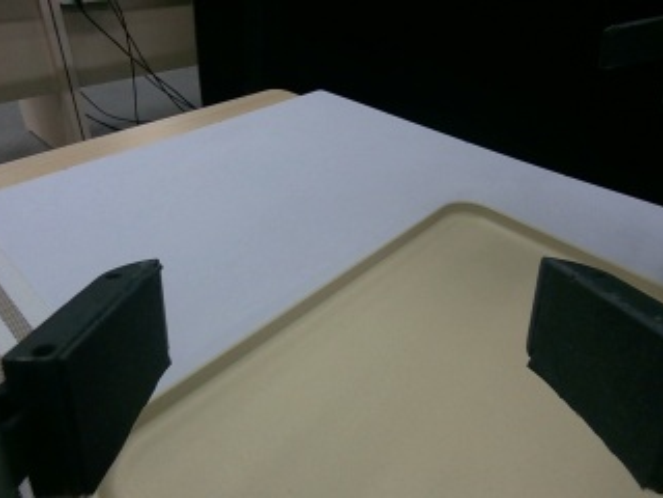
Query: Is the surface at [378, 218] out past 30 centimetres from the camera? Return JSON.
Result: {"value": true}
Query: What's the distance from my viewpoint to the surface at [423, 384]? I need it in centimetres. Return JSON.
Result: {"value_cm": 28.2}
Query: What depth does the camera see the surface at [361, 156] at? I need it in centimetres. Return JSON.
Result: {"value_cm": 54.9}
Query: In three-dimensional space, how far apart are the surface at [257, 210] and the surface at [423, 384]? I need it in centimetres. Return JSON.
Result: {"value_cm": 23.2}
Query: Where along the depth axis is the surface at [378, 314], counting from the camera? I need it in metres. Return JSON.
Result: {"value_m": 0.326}
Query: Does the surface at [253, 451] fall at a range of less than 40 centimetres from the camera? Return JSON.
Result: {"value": true}
